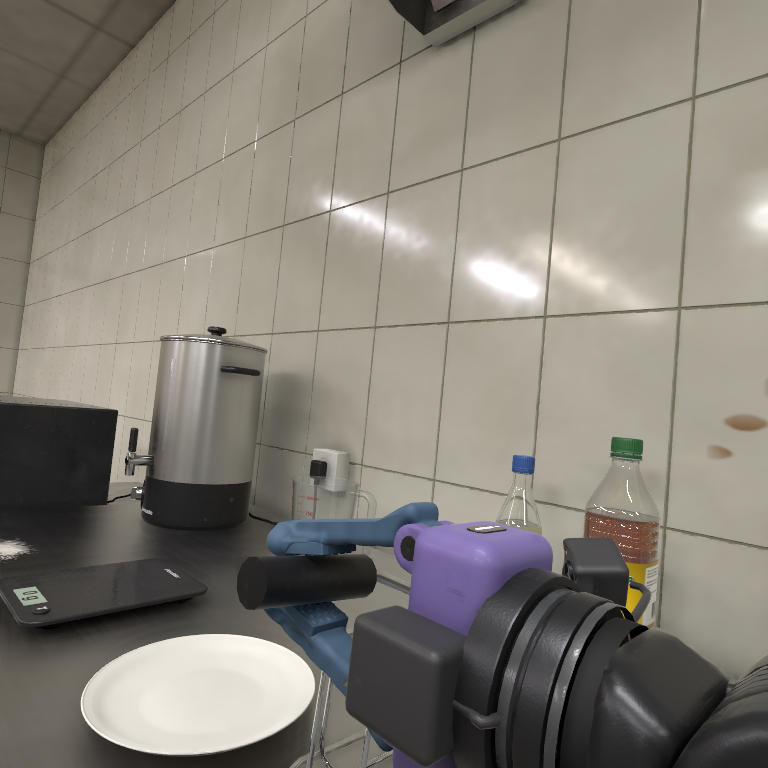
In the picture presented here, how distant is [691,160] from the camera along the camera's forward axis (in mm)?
734

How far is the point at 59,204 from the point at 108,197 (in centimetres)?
95.0

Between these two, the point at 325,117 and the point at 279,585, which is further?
the point at 325,117

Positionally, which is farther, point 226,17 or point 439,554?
point 226,17

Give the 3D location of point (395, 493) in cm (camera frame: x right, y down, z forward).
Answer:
(2.3, 22.0, 105.5)

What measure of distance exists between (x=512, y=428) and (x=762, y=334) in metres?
0.37

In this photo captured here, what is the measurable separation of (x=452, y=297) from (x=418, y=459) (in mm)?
319

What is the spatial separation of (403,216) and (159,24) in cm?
198.4

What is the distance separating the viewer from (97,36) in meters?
2.47

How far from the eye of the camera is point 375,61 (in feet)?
4.07

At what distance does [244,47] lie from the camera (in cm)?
171.6

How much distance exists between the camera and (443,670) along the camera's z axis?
149 mm

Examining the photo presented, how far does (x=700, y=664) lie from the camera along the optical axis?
0.507 feet

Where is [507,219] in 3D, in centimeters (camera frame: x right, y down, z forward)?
(22.0, -29.3, 93.6)

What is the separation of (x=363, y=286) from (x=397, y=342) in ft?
0.59

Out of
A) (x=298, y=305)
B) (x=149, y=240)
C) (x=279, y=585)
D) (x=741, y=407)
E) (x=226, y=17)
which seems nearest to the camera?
(x=279, y=585)

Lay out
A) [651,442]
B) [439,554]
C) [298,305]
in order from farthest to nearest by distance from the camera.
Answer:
[298,305] → [651,442] → [439,554]

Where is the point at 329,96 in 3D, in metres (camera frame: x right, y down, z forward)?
(-0.140, -0.740, 1.354)

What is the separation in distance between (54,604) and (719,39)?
112.8 centimetres

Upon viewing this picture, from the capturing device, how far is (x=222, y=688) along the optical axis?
1.632 feet

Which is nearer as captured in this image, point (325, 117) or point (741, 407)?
point (741, 407)

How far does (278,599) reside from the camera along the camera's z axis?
0.23 meters

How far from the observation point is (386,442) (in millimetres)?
1087
